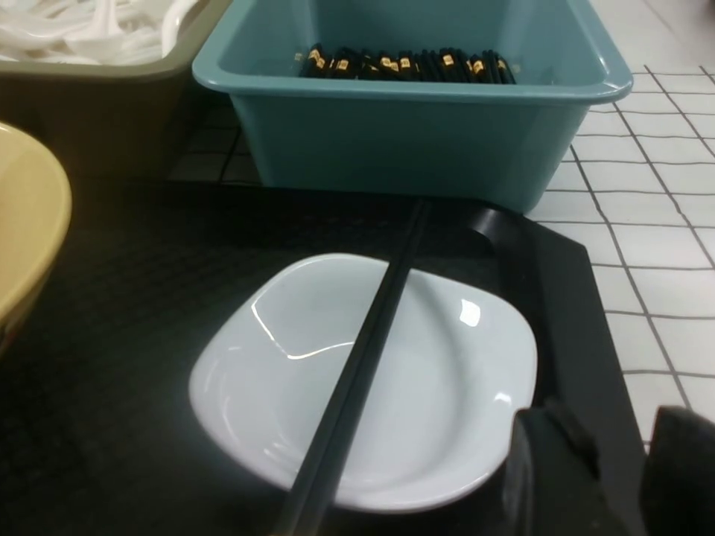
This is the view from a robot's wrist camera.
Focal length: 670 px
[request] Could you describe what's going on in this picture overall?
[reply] A black tray holds a white dish with dark chopsticks resting across it, and part of a yellow bowl shows at the left. Behind it are two bins, one with white spoons and one with more black chopsticks, and a white grid-patterned surface is visible to the right. Dark gripper fingers poke in at the lower right.
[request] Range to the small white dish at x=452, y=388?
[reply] 295mm.
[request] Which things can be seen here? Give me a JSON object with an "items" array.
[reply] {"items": ["black tray", "white dish", "black chopsticks", "yellow bowl", "teal bin", "olive-brown bin", "white spoons", "white grid-patterned surface", "dark gripper fingers"]}
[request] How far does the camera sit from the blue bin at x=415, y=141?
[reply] 377mm.
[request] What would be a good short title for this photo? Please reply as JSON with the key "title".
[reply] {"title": "Chopsticks Across a White Dish"}
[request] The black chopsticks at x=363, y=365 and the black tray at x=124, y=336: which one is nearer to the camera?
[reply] The black chopsticks.
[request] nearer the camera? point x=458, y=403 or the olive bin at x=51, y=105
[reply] Point x=458, y=403.
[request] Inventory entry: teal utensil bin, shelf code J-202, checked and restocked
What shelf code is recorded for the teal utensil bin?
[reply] The recorded shelf code is J-202.
